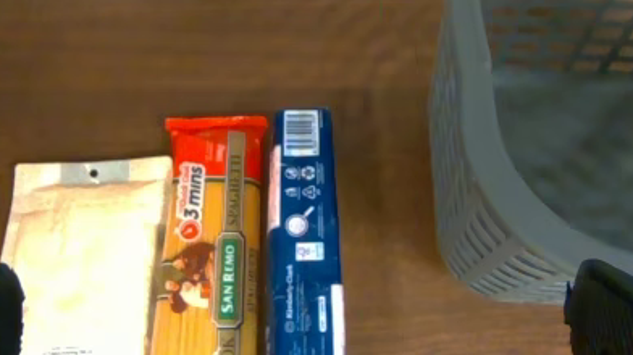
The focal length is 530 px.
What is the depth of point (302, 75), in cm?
59.0
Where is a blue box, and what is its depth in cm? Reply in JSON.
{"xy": [306, 291], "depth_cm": 40.0}
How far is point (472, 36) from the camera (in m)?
0.265
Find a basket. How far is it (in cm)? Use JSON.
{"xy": [628, 92], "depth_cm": 54.6}
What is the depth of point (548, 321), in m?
0.457
